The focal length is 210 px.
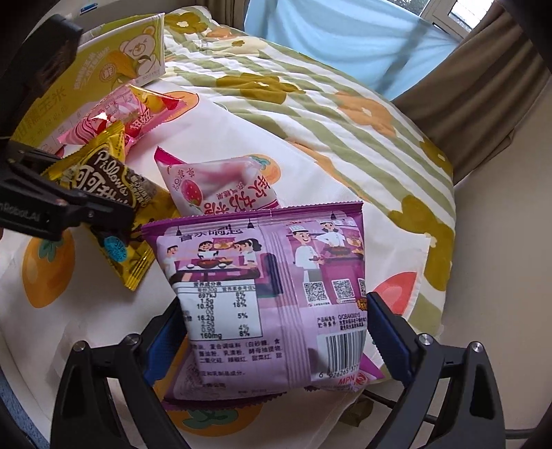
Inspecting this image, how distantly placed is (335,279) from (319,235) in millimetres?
22

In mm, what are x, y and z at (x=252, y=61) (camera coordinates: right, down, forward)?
(-104, -749, 684)

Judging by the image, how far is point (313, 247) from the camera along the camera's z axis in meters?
0.094

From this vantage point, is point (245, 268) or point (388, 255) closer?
point (245, 268)

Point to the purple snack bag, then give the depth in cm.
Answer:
(273, 294), 8.3 cm

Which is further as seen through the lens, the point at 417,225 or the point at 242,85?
the point at 242,85

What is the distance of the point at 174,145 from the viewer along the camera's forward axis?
0.194 m

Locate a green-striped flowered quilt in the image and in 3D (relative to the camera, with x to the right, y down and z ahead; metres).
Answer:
[311,90], at (0.129, -0.539, 0.646)

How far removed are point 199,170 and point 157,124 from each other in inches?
4.31

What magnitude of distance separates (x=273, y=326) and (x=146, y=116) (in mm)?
213

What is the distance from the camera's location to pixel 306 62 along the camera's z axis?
74.9 cm

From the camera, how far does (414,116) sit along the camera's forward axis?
82.3cm

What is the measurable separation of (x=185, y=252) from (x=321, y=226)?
64 mm

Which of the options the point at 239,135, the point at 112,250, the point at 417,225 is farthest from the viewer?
the point at 417,225

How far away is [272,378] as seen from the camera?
74 mm

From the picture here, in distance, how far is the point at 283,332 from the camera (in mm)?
78

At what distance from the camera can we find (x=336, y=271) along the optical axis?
0.090 metres

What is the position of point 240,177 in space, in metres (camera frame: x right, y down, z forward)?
(-0.024, -0.039, 0.136)

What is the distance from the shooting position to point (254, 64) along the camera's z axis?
2.232 ft
